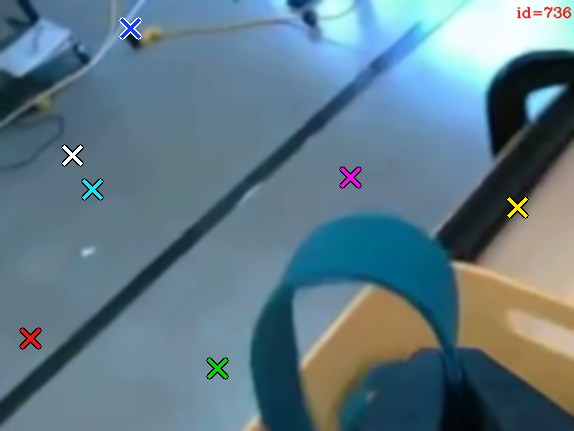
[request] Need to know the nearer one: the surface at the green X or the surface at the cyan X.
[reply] The surface at the green X.
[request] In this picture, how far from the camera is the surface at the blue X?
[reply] 3.09 m.
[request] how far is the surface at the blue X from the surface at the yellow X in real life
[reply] 2.96 m.
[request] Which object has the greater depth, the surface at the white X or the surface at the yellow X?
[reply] The surface at the white X.
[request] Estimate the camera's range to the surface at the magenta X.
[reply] 1.84 m.
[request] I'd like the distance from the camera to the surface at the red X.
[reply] 1.77 m.
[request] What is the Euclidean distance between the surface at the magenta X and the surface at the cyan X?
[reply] 0.88 m.
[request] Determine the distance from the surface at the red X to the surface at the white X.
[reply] 0.83 m.
